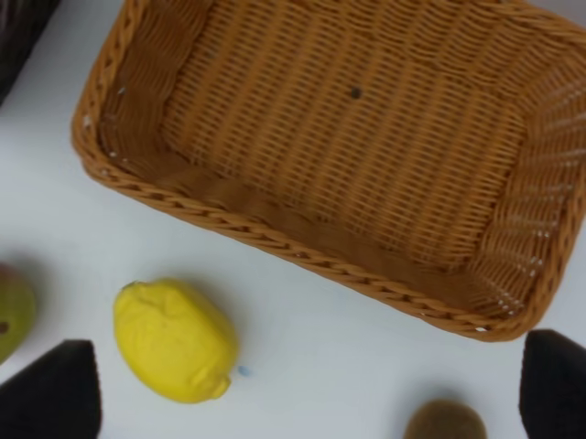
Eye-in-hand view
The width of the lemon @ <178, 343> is 61 mm.
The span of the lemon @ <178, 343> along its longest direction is 93 mm.
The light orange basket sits 403 mm from the camera.
